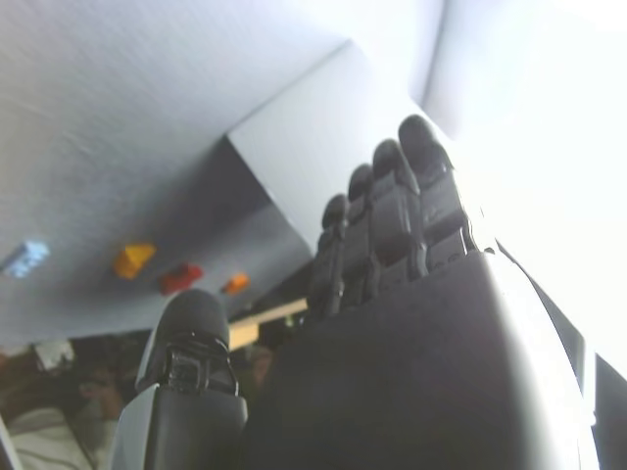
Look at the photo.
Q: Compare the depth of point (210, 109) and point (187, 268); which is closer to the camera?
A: point (210, 109)
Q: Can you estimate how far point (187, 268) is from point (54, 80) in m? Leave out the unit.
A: 0.322
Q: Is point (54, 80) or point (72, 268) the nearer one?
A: point (54, 80)
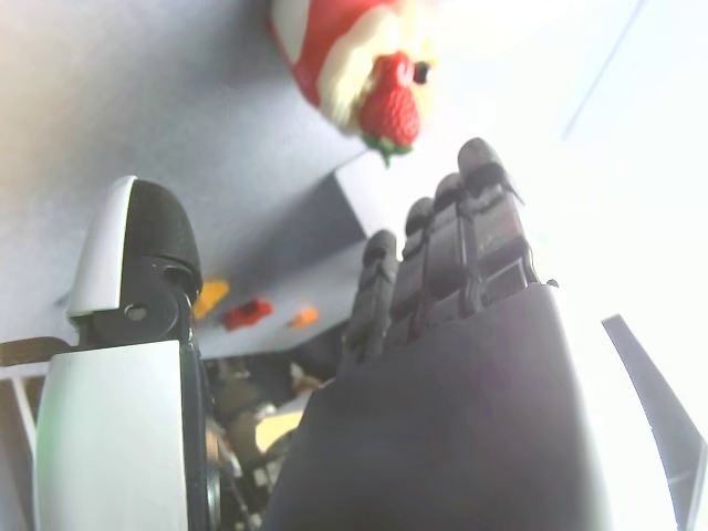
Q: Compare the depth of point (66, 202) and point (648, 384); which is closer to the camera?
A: point (66, 202)
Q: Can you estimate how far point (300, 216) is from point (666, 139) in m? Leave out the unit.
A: 0.339
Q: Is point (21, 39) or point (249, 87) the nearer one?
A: point (21, 39)
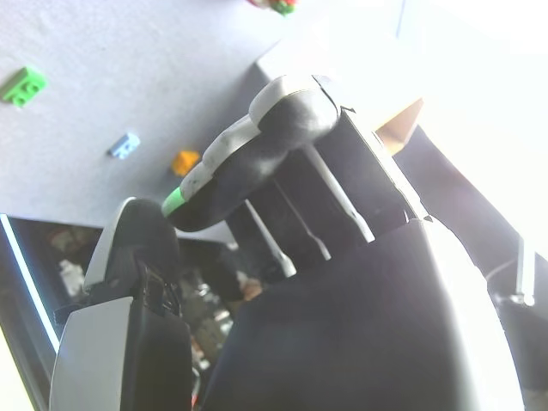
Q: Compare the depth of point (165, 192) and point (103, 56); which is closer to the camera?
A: point (103, 56)
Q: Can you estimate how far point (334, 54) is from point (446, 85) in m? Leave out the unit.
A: 0.281
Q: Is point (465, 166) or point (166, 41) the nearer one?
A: point (166, 41)
